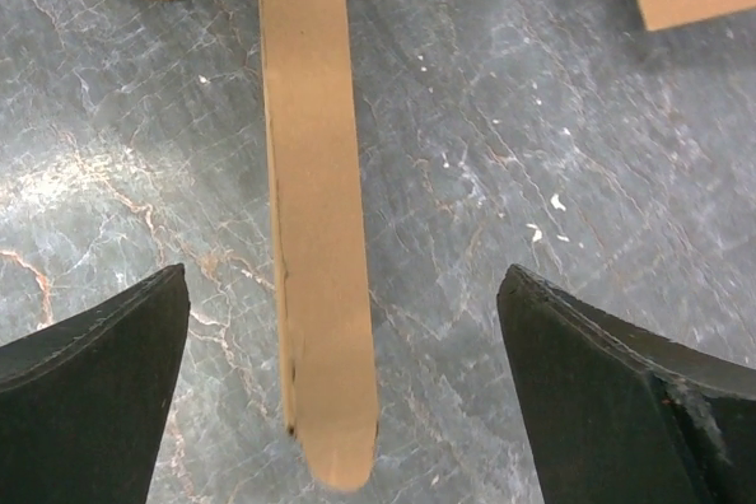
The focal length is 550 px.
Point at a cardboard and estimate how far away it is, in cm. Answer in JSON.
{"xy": [316, 192], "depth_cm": 18.2}
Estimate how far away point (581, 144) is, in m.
0.351
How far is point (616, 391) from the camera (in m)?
0.084
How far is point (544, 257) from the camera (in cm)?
34.1
